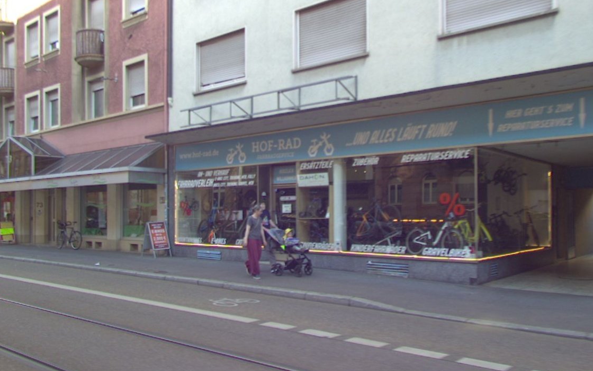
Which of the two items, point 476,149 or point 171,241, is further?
point 171,241

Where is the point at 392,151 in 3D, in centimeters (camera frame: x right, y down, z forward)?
(213, -73, 1186)

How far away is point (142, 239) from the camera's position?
59.8 feet

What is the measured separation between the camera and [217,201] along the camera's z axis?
1782 cm

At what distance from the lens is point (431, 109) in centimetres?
1132

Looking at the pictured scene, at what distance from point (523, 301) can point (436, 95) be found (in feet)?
13.4

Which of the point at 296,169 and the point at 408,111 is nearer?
the point at 408,111

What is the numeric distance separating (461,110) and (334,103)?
3145 millimetres

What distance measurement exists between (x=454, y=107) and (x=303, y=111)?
11.0 feet

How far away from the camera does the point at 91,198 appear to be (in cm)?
2049

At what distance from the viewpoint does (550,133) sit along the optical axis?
9860 millimetres

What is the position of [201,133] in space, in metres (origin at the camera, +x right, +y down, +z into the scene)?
(-2.72, -1.42, 15.01)

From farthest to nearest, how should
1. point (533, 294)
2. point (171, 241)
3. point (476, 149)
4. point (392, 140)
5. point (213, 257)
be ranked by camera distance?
point (171, 241) → point (213, 257) → point (392, 140) → point (476, 149) → point (533, 294)

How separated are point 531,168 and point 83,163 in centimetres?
1531

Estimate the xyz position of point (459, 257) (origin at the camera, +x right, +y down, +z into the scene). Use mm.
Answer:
(3356, 1458, 10977)

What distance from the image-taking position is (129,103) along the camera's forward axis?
745 inches

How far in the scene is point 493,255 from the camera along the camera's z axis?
1152 centimetres

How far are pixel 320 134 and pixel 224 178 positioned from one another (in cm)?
361

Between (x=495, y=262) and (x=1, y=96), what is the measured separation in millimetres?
24149

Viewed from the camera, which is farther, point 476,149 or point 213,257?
point 213,257

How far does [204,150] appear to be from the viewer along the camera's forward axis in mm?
15941

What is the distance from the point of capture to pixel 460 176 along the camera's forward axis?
16599mm

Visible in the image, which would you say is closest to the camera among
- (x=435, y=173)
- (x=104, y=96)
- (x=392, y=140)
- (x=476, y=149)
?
(x=476, y=149)
